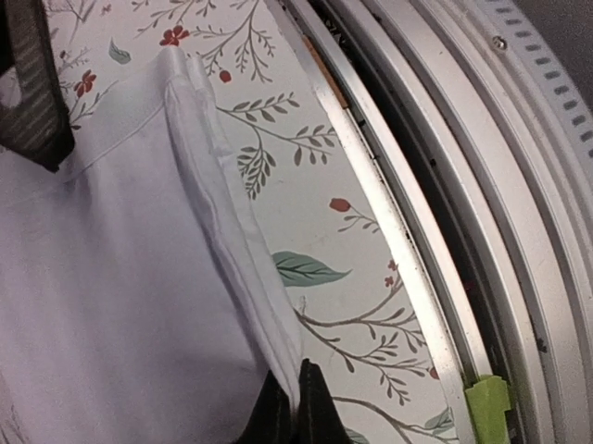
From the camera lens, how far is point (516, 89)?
0.454ft

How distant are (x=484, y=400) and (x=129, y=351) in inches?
7.03

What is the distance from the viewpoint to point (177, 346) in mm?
121

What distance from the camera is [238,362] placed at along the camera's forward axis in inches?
4.52

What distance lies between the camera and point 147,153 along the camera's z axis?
0.136 metres

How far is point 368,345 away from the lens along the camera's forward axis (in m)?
0.122

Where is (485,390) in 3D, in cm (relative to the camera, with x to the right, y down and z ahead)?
(9.9, 9.0, 12.6)

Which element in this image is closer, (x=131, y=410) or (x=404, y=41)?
(x=131, y=410)

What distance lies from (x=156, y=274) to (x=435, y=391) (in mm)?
134

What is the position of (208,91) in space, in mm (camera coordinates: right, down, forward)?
(-41, -61, 141)

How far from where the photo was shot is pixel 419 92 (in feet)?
0.463

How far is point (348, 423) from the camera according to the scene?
0.116 m

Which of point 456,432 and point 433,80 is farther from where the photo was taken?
point 433,80

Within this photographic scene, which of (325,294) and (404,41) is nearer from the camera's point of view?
(325,294)

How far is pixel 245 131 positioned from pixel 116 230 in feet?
0.252

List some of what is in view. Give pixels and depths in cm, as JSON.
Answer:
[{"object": "white underwear", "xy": [112, 304], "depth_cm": 12.8}]

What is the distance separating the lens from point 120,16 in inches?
6.45

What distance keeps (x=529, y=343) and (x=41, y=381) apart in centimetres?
26.0
